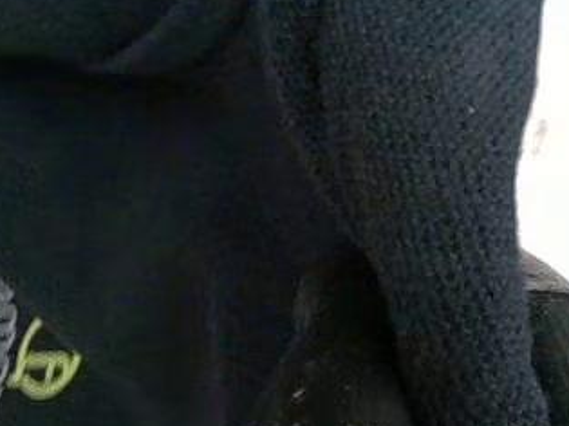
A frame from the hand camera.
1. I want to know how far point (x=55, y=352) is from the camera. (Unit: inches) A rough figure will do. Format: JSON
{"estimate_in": 8}
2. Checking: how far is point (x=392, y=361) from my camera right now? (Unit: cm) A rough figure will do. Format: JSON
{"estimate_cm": 6}
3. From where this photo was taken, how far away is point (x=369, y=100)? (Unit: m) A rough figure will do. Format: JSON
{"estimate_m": 0.06}
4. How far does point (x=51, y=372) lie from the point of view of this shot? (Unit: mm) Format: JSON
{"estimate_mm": 195}
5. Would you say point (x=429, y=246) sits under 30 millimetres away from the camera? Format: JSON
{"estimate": false}
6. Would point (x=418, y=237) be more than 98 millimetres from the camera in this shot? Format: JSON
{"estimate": false}
